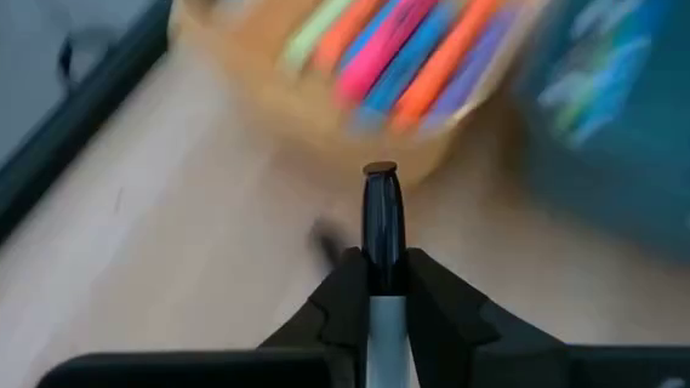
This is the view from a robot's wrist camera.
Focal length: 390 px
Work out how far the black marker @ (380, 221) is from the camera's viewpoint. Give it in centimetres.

9.4

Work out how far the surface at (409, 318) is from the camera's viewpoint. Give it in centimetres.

9.1

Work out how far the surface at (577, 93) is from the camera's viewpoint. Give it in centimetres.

21.2

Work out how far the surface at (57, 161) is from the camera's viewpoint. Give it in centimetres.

23.1

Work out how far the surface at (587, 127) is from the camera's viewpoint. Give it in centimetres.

20.4

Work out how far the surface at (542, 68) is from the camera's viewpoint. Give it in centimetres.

21.0

